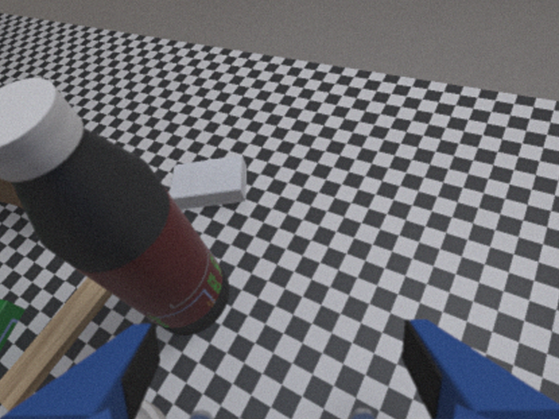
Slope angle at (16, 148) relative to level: 89°
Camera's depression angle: 54°
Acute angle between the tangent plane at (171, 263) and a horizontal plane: 90°
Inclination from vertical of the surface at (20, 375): 90°
